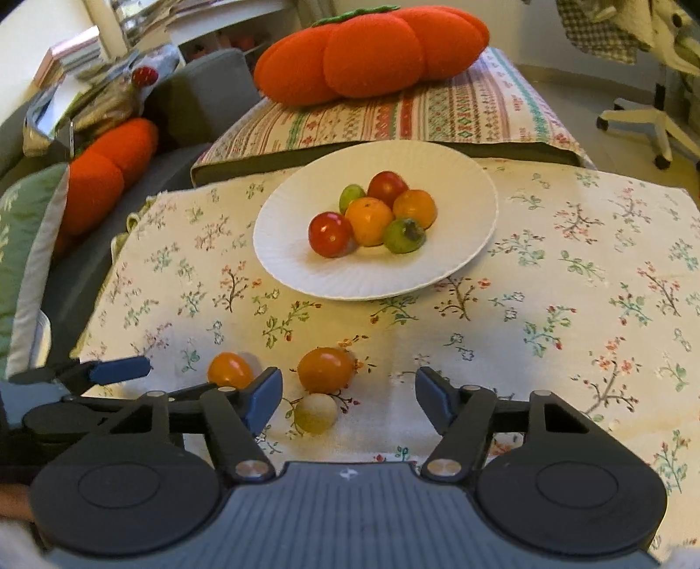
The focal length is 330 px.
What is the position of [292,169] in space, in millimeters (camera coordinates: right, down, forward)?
(-70, -161, 386)

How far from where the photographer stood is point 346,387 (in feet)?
0.698

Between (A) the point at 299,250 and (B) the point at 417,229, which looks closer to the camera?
(B) the point at 417,229

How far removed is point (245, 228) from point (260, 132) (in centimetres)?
16.6

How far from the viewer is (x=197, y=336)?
274 millimetres

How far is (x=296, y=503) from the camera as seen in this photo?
4.7cm

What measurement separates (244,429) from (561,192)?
0.351 m

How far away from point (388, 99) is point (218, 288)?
12.22 inches

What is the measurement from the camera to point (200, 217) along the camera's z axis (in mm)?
386

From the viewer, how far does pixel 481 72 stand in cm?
38.7

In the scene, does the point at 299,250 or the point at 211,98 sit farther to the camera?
the point at 211,98

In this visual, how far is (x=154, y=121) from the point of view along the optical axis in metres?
0.538

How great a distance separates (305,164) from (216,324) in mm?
236

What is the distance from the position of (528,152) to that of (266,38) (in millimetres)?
1888

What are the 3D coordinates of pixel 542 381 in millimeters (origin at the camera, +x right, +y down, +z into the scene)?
(127, 55, 180)

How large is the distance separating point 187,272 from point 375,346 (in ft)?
0.777

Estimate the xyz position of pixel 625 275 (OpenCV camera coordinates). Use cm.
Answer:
(23.7, -1.8, 20.2)

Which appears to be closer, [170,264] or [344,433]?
[344,433]

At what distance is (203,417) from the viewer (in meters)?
0.079

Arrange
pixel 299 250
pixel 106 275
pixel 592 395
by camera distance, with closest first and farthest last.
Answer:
pixel 592 395 < pixel 299 250 < pixel 106 275

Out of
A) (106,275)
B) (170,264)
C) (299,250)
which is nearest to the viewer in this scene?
(299,250)

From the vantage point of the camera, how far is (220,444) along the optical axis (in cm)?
6.3

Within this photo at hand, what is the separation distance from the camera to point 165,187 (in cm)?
46.9
